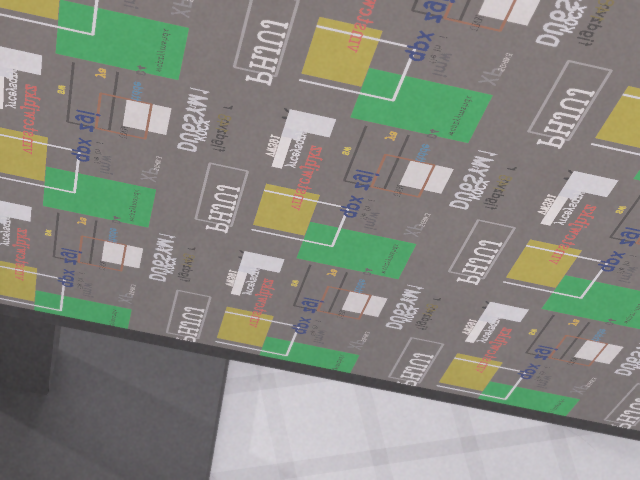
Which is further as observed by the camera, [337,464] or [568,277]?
[337,464]

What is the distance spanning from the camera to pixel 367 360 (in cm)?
64.2

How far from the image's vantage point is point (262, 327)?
0.628 metres

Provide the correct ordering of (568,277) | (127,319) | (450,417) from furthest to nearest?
(450,417) → (127,319) → (568,277)

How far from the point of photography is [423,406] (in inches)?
30.85

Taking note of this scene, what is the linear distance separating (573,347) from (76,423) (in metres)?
0.251

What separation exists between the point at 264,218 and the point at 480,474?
0.881 ft

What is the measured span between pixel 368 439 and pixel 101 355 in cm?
13.8

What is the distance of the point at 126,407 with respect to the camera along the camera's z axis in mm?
741

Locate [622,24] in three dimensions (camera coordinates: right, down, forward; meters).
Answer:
(0.086, -0.061, 0.441)

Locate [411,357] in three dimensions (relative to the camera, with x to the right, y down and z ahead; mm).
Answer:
(37, 48, 634)

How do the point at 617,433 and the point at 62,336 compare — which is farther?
the point at 62,336

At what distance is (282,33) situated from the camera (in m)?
0.463

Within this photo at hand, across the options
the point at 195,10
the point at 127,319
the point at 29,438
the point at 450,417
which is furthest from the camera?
the point at 450,417

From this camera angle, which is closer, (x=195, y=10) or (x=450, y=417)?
(x=195, y=10)

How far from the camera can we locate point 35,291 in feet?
2.051

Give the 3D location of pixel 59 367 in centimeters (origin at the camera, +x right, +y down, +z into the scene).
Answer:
(-12.5, 6.1, 74.5)

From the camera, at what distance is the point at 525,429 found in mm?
789

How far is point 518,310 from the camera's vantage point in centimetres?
59.0

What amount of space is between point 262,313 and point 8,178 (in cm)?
12.0

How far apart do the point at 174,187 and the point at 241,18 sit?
10.1cm

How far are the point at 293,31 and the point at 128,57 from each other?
0.184 ft

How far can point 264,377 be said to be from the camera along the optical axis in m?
0.774
